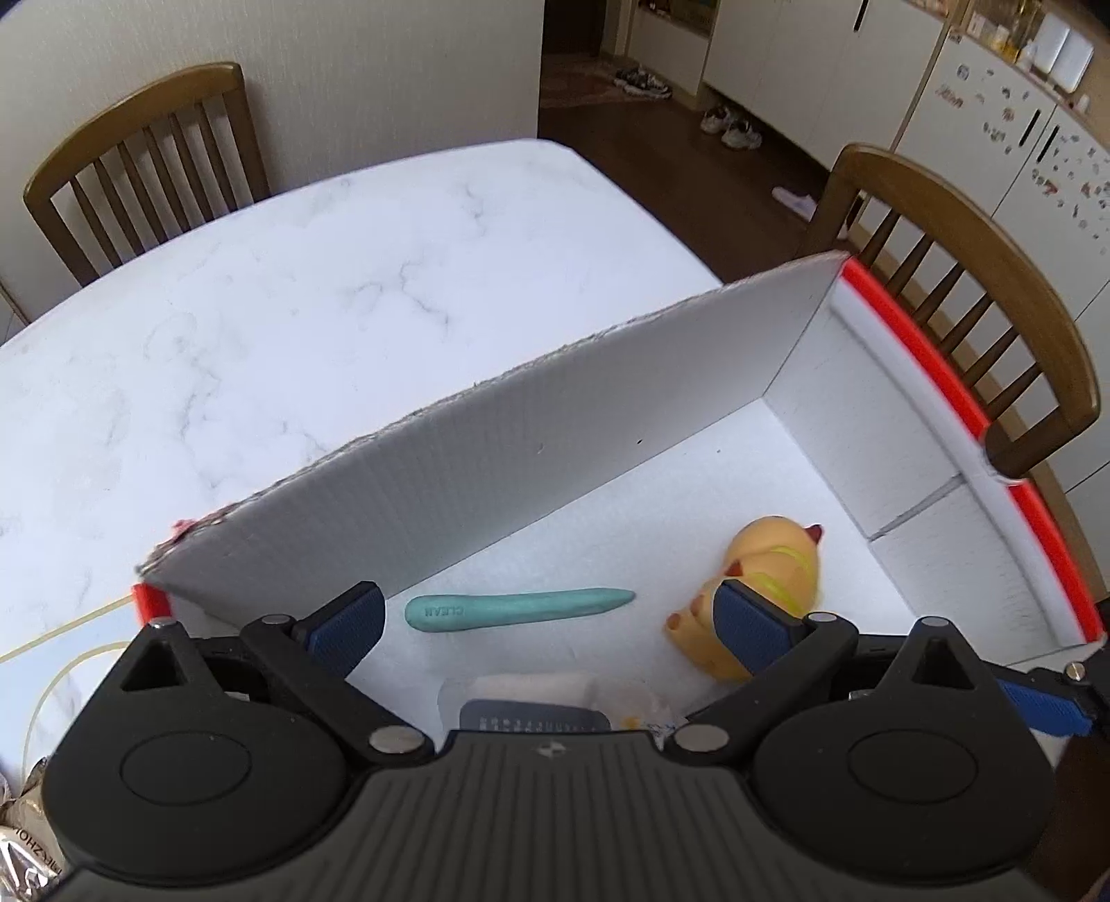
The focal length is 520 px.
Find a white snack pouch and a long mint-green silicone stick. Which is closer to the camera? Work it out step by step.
White snack pouch: at (503, 703), depth ≈ 14.6 cm
Long mint-green silicone stick: at (429, 612), depth ≈ 19.8 cm
Depths: 14.6 < 19.8
Closer: white snack pouch
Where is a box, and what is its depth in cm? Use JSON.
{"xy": [618, 458], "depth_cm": 22.4}
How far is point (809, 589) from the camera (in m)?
0.179
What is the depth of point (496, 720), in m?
0.141
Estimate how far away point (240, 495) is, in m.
0.226
